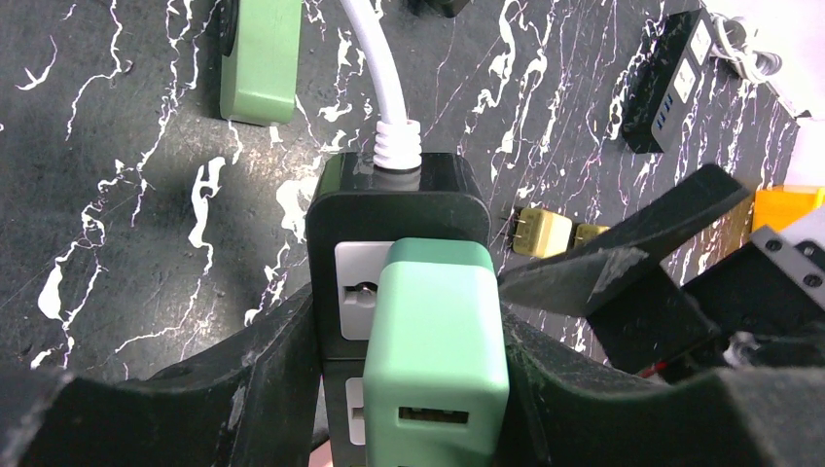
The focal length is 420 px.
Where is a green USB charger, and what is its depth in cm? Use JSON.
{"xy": [437, 383], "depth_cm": 7.7}
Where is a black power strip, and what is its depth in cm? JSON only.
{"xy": [660, 106], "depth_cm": 42.0}
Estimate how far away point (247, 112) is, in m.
0.203
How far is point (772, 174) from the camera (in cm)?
70.0
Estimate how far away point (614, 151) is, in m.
0.439
